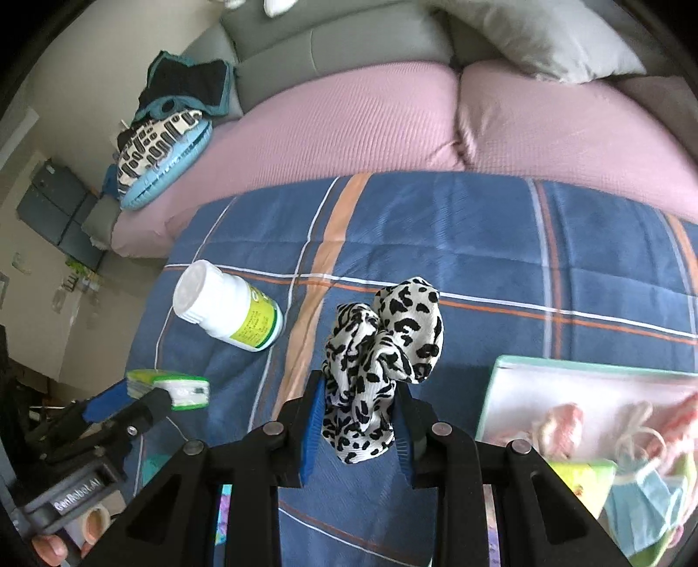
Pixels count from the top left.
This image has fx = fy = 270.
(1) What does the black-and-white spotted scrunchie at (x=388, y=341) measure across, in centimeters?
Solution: 3.8 centimeters wide.
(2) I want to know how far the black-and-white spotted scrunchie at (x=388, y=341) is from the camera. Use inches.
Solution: Its depth is about 3.8 inches.
